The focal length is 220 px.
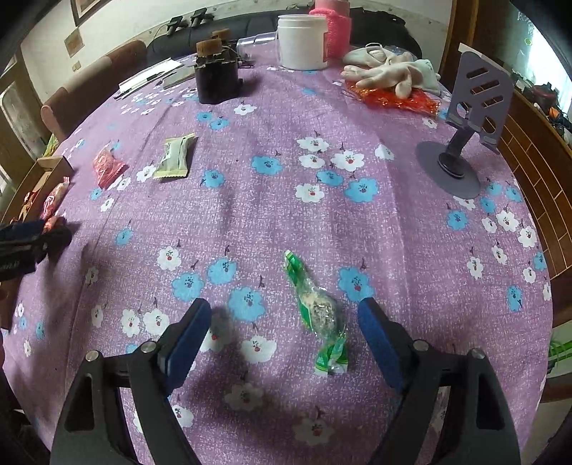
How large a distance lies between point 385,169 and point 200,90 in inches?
9.62

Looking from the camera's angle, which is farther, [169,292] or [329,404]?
[169,292]

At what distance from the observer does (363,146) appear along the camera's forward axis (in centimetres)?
16.7

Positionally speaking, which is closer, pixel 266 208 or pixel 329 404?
pixel 329 404

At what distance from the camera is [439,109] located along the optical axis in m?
0.20

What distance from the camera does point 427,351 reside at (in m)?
0.06

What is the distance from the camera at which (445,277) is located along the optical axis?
0.387ft

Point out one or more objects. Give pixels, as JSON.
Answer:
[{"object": "green-ended clear candy wrapper", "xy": [319, 310]}, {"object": "white tub", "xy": [304, 41]}, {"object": "grey phone stand", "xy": [465, 117]}]

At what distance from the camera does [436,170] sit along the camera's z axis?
16.6 cm

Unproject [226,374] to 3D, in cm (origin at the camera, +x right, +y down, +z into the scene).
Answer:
(-3.2, 7.4, 10.2)

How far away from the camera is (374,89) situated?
0.22 meters

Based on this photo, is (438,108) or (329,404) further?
(438,108)

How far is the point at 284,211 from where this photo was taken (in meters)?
0.15

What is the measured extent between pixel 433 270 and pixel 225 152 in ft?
0.64

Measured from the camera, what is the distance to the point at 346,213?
0.482ft

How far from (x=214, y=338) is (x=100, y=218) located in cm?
17.3

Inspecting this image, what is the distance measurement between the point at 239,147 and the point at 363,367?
0.647ft

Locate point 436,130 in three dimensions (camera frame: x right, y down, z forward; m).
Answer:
(0.183, -0.133, 0.193)
